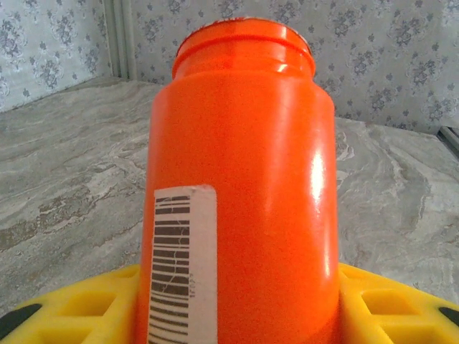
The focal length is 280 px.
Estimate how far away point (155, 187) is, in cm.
6.2
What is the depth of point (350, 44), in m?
0.549
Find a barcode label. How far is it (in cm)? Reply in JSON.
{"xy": [183, 257], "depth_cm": 5.4}
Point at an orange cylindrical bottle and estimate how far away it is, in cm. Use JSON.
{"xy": [239, 245], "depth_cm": 5.3}
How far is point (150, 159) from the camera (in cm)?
6.8
